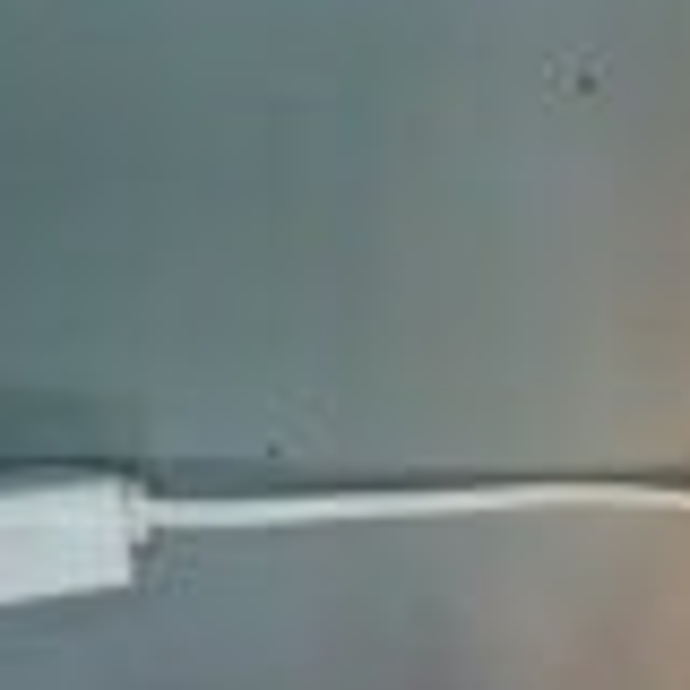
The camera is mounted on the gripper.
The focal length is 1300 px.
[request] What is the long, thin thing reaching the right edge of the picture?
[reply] A white cable
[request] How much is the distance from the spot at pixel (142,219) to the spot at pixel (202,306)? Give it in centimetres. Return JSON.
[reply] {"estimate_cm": 2.6}
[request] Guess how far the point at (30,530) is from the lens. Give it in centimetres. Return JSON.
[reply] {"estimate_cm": 32.6}
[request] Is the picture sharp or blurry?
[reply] Blurry and low resolution
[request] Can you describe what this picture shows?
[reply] A white cable runs from a white, blocky plastic piece across a plain greyish surface with a couple of small dark specks.
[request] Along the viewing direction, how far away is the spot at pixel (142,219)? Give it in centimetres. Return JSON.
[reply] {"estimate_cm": 32.6}
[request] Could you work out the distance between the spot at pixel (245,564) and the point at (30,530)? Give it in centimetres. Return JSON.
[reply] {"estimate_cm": 6.2}
